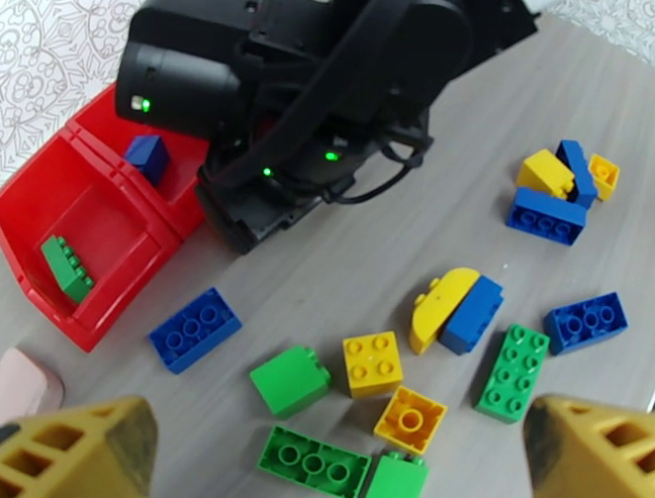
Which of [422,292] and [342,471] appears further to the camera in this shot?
[422,292]

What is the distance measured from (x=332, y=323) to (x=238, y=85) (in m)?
0.193

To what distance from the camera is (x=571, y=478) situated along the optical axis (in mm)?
67

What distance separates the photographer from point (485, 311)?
0.263 meters

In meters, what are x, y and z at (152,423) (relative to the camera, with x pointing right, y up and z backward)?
(-0.045, -0.046, -0.095)

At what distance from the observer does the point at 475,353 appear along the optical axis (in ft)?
0.922

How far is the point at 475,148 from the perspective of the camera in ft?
1.229

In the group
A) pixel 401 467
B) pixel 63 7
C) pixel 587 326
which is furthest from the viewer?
pixel 63 7

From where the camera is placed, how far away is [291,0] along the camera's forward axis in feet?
0.534

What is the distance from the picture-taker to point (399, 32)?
0.383ft

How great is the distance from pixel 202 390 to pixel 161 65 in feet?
0.738

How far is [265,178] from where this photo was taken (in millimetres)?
235

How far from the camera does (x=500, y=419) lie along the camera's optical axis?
24.8 centimetres

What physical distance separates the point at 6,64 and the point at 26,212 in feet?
0.728

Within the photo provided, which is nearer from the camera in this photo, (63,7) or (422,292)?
(422,292)

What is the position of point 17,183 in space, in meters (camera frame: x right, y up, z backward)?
(-0.296, 0.057, -0.313)

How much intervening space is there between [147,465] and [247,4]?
16.8 cm

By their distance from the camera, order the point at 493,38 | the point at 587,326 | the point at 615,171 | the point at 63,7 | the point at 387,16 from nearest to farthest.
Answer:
the point at 387,16 < the point at 493,38 < the point at 587,326 < the point at 615,171 < the point at 63,7

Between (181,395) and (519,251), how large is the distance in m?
0.284

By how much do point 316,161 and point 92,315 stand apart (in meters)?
0.219

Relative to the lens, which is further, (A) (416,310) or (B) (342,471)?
(A) (416,310)

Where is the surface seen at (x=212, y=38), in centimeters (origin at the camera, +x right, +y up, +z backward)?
(-4.4, 7.9, -14.1)

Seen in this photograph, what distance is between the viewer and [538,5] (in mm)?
115
